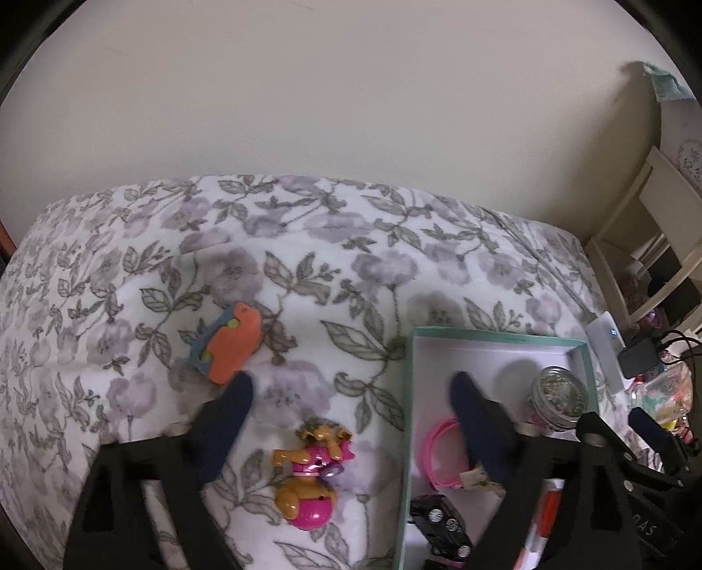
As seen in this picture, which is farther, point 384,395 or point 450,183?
point 450,183

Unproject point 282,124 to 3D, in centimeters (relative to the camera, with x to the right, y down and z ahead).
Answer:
(-9.1, -23.8, 29.8)

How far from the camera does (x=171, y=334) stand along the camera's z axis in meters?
0.22

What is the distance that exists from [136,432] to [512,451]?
270 millimetres

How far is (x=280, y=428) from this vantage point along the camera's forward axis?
7.46 inches

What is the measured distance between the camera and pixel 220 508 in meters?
0.15

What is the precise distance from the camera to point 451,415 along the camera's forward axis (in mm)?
204

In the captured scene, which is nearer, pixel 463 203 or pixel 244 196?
pixel 244 196

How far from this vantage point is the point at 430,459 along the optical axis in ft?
0.57

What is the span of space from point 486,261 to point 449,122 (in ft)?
0.63

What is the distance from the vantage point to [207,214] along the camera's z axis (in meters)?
0.30

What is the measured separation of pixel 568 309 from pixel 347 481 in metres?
0.35

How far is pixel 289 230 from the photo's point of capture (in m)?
0.30

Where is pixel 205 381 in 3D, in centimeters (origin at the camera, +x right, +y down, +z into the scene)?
(-12.3, 6.8, 20.0)

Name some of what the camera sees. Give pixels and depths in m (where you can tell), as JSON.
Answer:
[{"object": "pink dog toy", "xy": [314, 468], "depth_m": 0.157}, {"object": "bed", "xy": [109, 284]}]

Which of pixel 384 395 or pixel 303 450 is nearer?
pixel 303 450

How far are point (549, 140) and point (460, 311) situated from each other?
0.32 m

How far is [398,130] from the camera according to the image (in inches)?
11.87
